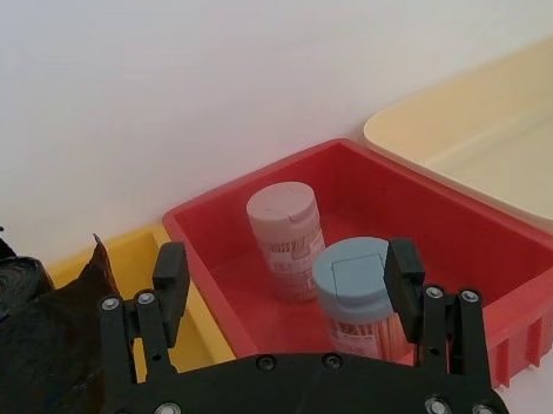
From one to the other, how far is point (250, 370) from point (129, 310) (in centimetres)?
5.2

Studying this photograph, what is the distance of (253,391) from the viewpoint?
0.360ft

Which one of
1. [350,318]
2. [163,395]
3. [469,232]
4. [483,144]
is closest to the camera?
[163,395]

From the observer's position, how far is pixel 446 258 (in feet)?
1.163

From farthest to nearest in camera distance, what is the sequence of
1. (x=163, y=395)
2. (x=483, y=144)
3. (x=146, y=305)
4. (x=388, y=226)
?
(x=483, y=144) > (x=388, y=226) > (x=146, y=305) > (x=163, y=395)

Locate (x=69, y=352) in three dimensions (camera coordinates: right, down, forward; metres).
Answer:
(-0.079, 0.056, 0.175)

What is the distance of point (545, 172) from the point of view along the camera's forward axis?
48.0 cm

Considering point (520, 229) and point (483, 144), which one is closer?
point (520, 229)

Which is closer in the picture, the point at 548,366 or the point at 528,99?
the point at 548,366

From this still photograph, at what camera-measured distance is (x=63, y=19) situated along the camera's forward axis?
309 mm

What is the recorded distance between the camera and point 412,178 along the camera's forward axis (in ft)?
1.193

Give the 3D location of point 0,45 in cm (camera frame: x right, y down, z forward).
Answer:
(-17.7, -10.4, 29.5)

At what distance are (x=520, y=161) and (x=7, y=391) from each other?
51.5 cm

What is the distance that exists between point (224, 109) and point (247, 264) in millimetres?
143

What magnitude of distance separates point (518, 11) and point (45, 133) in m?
0.509

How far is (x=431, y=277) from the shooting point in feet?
1.176

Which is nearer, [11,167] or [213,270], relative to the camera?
[11,167]

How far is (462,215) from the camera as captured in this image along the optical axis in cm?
32.4

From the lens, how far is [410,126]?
1.599ft

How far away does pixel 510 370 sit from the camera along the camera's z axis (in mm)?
275

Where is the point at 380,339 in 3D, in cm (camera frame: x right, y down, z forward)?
(5.9, 7.5, 26.1)

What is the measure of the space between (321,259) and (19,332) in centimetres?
16.6

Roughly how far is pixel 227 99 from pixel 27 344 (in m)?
0.268
